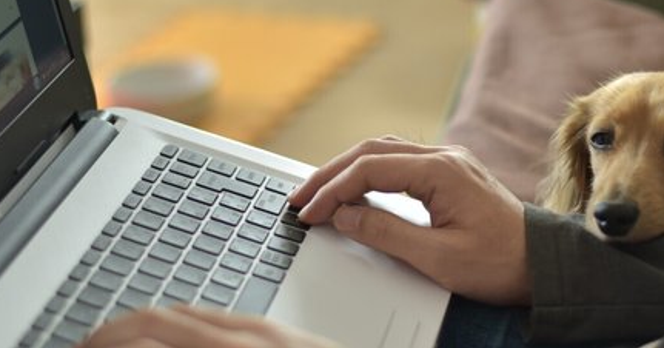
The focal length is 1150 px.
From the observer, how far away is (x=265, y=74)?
2758mm

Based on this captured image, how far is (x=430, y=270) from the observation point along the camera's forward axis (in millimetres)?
884

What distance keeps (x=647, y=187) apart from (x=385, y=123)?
57.2 inches

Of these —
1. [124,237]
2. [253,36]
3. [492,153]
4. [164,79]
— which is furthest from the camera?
[253,36]

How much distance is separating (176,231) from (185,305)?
0.14 m

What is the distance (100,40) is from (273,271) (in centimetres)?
222

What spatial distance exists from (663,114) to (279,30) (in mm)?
1931

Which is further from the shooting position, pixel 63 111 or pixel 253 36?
pixel 253 36

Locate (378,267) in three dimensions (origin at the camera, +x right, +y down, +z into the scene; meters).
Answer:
(0.04, 0.07, 0.89)

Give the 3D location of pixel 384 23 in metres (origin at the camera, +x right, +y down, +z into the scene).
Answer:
(0.14, -0.39, 3.03)

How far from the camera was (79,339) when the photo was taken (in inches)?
29.3

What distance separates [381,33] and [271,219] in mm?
2098

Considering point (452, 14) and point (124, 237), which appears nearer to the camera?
point (124, 237)

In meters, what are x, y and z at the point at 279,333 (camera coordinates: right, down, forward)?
(-0.03, 0.10, 0.70)

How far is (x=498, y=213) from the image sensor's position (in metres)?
0.90

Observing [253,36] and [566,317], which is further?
[253,36]

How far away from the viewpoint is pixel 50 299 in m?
0.77

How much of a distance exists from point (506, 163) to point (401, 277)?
44 cm

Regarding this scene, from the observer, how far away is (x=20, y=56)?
3.03 feet

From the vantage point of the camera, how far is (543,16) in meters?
1.49

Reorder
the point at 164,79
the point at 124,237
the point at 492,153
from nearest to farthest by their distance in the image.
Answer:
the point at 124,237 → the point at 492,153 → the point at 164,79

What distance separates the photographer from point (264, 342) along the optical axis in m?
0.70

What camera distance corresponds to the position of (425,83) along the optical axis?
2699 mm
